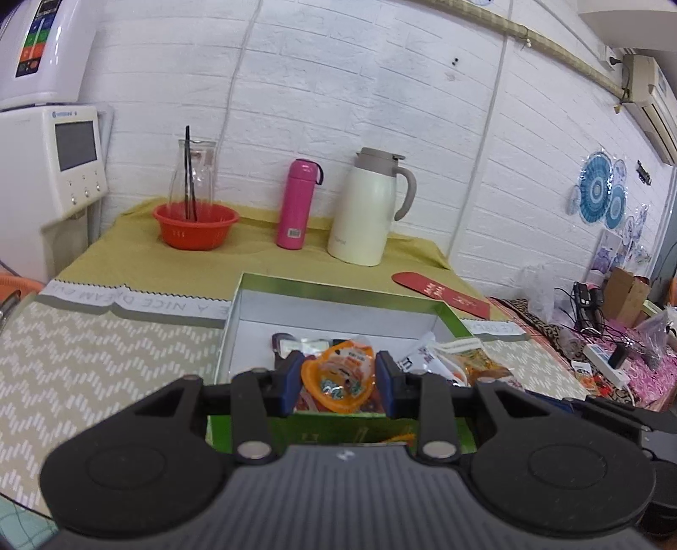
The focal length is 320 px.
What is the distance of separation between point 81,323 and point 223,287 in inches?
8.98

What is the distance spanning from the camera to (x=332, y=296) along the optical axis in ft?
1.311

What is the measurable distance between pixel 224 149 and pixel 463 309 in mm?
628

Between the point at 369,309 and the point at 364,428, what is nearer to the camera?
the point at 364,428

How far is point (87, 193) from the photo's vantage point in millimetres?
466

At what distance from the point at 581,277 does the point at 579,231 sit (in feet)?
0.823

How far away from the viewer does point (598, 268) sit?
118.2cm

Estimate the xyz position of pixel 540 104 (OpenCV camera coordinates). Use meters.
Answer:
(0.625, -0.577, 0.766)

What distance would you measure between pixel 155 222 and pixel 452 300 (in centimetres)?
68.7

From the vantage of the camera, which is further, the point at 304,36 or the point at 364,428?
the point at 304,36

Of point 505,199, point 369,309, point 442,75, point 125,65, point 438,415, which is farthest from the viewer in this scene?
point 505,199

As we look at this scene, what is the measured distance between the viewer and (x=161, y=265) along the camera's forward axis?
46.6cm

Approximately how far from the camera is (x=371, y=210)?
670 millimetres

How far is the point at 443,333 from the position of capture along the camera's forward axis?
42.3 cm

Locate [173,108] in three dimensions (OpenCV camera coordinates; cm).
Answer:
(-39.7, -39.3, 55.2)

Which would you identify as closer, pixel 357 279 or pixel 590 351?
pixel 357 279

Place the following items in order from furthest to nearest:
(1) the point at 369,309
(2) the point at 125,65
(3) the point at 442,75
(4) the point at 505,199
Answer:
(4) the point at 505,199 → (3) the point at 442,75 → (2) the point at 125,65 → (1) the point at 369,309

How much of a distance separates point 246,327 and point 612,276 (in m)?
1.641

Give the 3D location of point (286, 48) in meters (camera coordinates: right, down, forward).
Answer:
(-0.142, -0.531, 0.562)

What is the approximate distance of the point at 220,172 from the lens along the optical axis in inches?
25.76

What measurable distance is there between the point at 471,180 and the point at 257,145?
0.590 metres

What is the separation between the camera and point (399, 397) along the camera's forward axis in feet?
0.323

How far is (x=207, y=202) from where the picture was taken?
1.919ft
